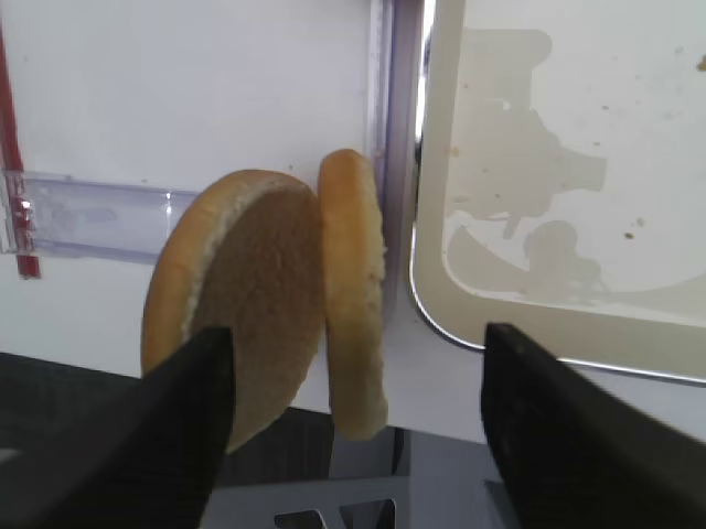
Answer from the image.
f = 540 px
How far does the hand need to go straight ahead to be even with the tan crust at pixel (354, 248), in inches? approx. 0.9 inches
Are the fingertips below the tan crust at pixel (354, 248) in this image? yes
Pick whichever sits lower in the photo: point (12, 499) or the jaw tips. point (12, 499)
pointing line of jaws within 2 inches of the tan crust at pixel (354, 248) yes
